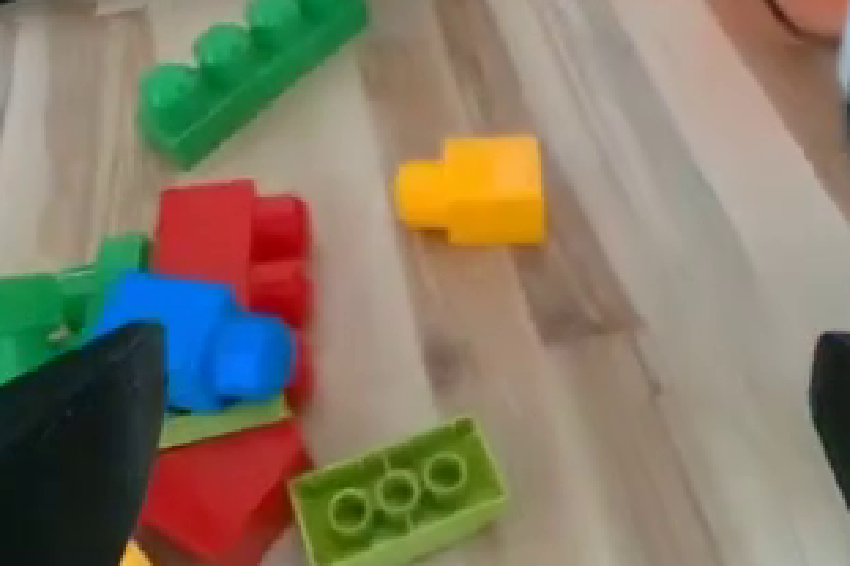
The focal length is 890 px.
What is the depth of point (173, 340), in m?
0.272
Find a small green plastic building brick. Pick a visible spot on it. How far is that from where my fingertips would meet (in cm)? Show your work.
Where the fingertips would meet: at (497, 362), depth: about 10.9 cm
Small green plastic building brick: at (394, 504), depth: about 28.4 cm
Ahead = object depth - fingertip depth = 28.4 - 10.9 = 17.5 cm
Right of the fingertips: about -1.6 cm
Down from the fingertips: about 7.5 cm
Straight-line distance = sqrt(ahead^2 + right^2 + down^2) = sqrt(17.5^2 + (-1.6)^2 + 7.5^2) = 19.1 cm
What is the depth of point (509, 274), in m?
0.351
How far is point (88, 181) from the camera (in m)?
0.407
